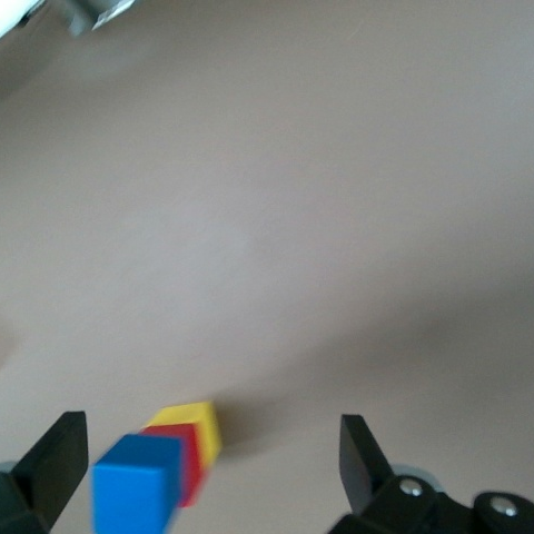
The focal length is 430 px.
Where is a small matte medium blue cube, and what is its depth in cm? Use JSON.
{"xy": [136, 477], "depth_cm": 27.4}
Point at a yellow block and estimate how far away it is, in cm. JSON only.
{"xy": [197, 414], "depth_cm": 39.4}
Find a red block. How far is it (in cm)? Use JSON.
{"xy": [193, 477], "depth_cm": 33.5}
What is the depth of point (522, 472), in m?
0.384
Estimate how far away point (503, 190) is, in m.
0.375
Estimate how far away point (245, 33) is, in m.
0.403
